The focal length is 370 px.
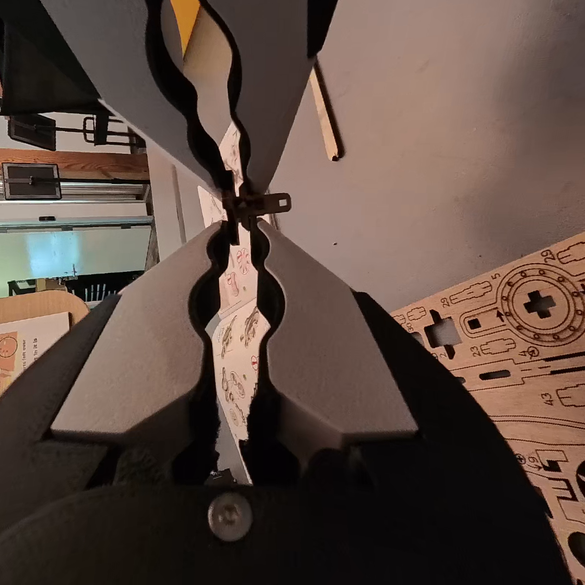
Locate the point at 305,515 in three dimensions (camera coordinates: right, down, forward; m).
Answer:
(0.001, 0.029, 0.054)

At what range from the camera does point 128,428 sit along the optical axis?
0.06m

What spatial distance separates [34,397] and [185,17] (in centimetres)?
42.9

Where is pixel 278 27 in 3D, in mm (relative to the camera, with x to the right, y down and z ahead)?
(-4, -67, 88)

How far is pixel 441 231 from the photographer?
15.4cm

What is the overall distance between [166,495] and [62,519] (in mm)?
14

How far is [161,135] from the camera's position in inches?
4.34

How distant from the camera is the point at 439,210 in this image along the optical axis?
0.506 ft

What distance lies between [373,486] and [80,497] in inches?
1.69

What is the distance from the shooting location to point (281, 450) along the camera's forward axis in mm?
267

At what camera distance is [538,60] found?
11.9 cm

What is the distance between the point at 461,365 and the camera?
15.4 centimetres

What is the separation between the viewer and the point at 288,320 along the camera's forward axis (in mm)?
89

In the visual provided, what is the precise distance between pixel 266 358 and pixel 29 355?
41.7cm

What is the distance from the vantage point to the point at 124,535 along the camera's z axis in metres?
0.05

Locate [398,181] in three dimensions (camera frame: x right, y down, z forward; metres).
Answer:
(0.045, -0.050, 0.169)
